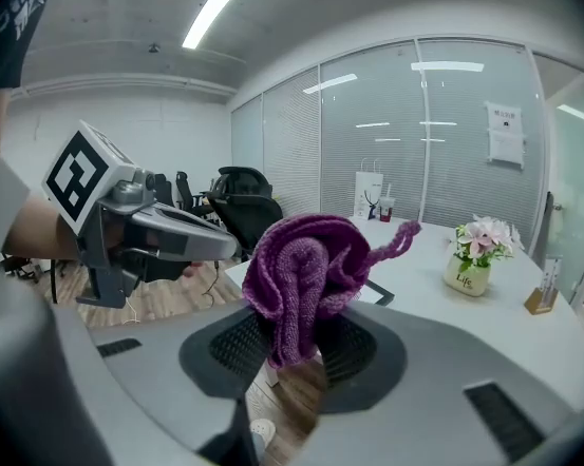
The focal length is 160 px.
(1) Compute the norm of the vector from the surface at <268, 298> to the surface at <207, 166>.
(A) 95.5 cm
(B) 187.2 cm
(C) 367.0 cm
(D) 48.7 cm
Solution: C
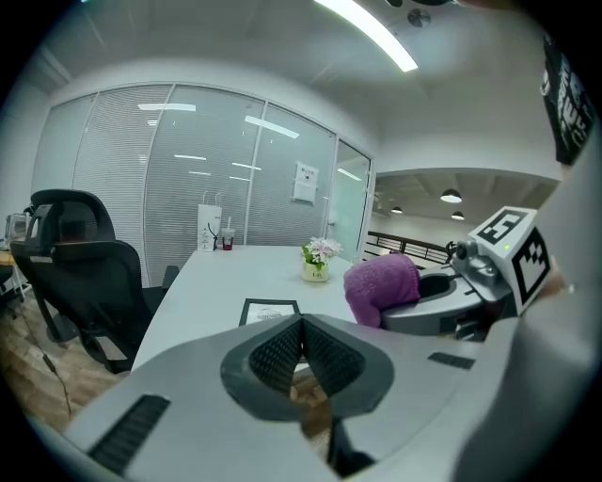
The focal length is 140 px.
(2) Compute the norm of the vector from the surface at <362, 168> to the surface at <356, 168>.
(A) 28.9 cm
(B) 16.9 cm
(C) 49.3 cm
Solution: B
